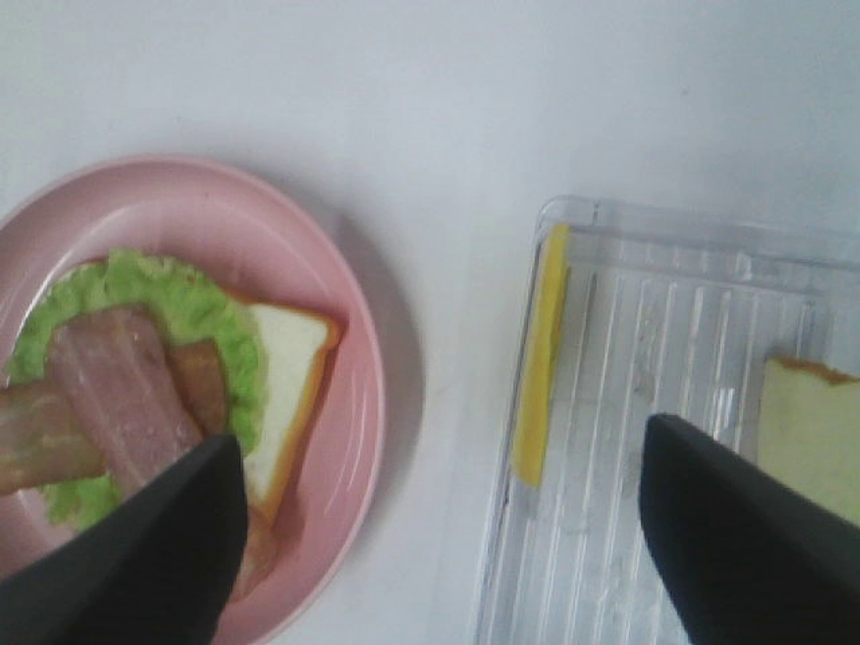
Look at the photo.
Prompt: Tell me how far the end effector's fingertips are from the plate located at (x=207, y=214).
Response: My estimate: 0.219 m.

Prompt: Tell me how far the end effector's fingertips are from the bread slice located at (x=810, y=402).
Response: My estimate: 0.181 m.

